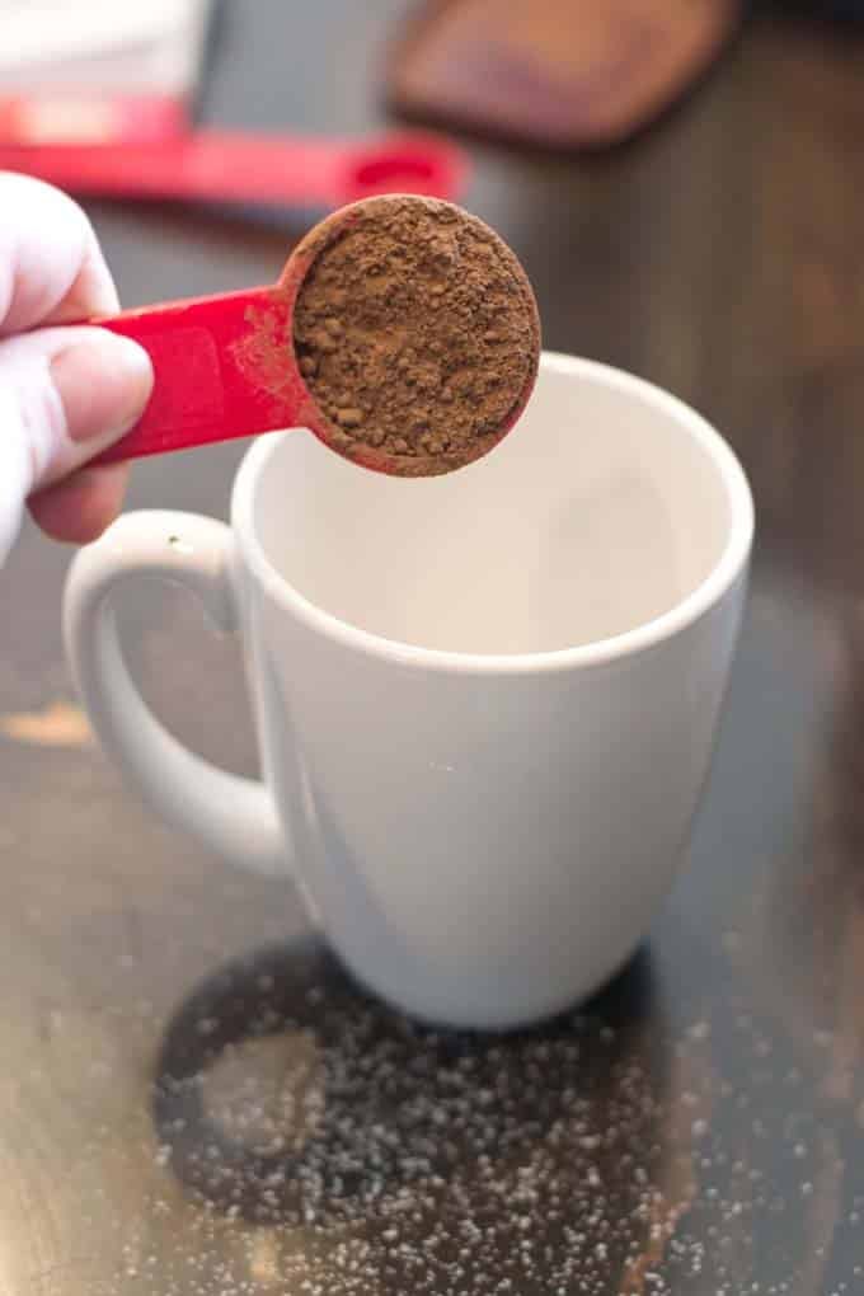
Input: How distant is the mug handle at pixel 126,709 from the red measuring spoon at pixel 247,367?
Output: 87 millimetres
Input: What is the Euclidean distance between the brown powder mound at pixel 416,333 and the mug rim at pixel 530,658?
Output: 53 millimetres
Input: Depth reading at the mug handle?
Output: 460 millimetres
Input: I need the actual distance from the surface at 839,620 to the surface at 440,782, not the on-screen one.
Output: 161 millimetres
